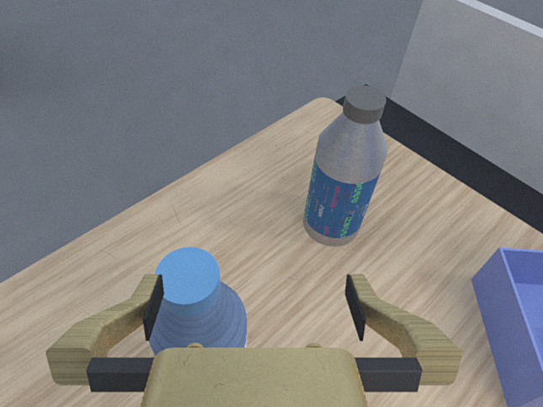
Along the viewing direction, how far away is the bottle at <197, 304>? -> 18.5cm
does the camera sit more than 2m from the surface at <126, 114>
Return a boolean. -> false
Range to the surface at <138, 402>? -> 31.9cm
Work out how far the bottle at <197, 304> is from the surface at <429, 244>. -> 31.0cm
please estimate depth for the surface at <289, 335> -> 35.9cm
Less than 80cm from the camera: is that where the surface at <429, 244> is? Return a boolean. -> true
